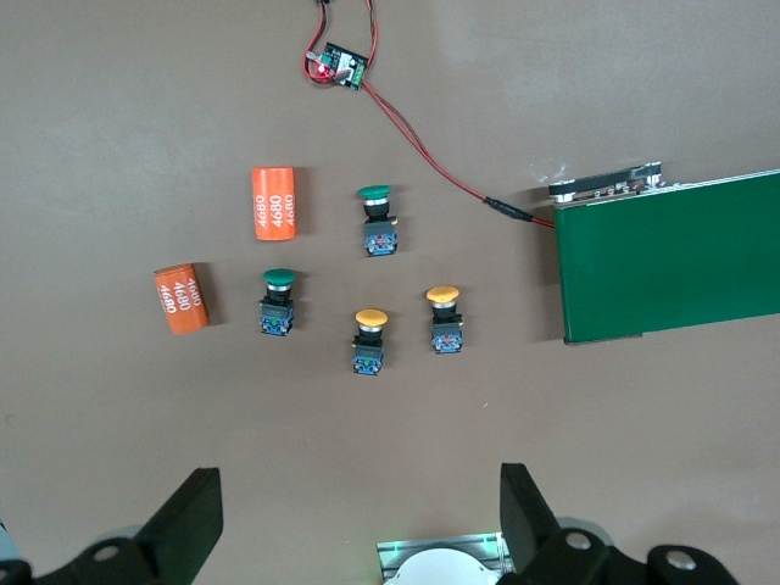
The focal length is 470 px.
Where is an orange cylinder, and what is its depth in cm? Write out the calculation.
Position in the image: (272, 182)
Edge pixels: (272, 168), (275, 241)
Span in pixels = √((275 - 272)² + (241 - 168)²) = 73 px
Real span ≈ 8.1 cm
Distance = focal length · real span / span in pixels = 470 · 8.1 / 73 = 52.2 cm
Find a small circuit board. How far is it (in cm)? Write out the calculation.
Position in the image: (343, 63)
Edge pixels: (320, 57), (362, 75)
Span in pixels = √((362 - 320)² + (75 - 57)²) = 46 px
Real span ≈ 5.0 cm
Distance = focal length · real span / span in pixels = 470 · 5.0 / 46 = 51.1 cm
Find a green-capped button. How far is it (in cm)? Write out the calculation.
Position in the image: (280, 277)
Edge pixels: (263, 277), (295, 277)
Span in pixels = 295 - 263 = 32 px
Real span ≈ 3.8 cm
Distance = focal length · real span / span in pixels = 470 · 3.8 / 32 = 55.8 cm
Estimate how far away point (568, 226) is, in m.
0.488
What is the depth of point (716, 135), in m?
0.514
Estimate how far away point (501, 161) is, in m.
0.538
